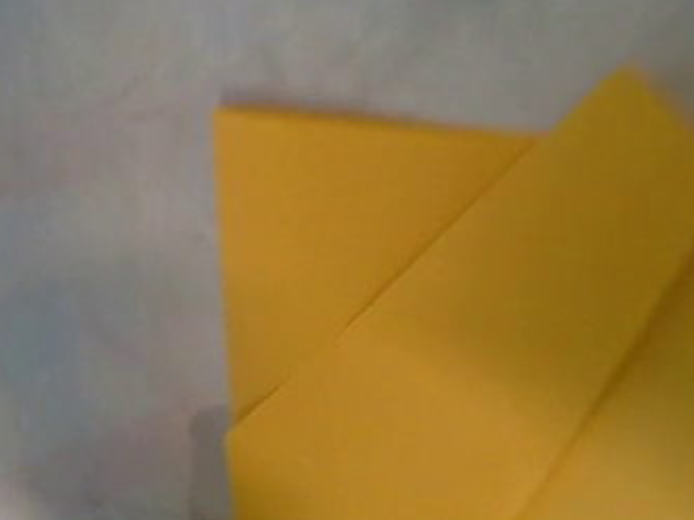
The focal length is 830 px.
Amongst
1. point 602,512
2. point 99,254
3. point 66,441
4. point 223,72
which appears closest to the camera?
point 602,512

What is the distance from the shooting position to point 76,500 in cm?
20.8

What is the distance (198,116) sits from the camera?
0.462ft

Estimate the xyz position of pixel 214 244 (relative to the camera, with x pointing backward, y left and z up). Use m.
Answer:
(-0.146, 0.024, 0.003)

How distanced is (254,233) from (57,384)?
91 mm

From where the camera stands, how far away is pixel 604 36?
9.6 cm

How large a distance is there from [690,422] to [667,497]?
0.036 feet

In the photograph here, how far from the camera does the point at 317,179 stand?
0.416ft

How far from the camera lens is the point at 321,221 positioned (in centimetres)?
12.8

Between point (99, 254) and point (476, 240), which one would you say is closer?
point (476, 240)

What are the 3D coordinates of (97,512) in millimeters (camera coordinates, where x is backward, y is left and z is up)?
(-202, 64, -65)

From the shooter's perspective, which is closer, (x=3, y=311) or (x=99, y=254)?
(x=99, y=254)

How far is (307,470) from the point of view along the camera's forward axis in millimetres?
144

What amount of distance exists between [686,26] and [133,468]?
0.145m

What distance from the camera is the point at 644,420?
103mm

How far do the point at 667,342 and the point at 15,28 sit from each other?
0.141m

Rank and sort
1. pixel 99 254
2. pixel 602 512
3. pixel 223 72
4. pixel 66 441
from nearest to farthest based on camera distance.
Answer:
pixel 602 512, pixel 223 72, pixel 99 254, pixel 66 441

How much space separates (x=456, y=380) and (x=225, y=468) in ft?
0.205

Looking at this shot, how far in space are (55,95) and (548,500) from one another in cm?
12.3

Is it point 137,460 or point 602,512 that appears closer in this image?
point 602,512

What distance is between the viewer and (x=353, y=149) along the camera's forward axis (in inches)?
4.77

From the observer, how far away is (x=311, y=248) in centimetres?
13.1

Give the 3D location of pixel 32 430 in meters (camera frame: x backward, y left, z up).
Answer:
(-0.215, 0.086, -0.047)
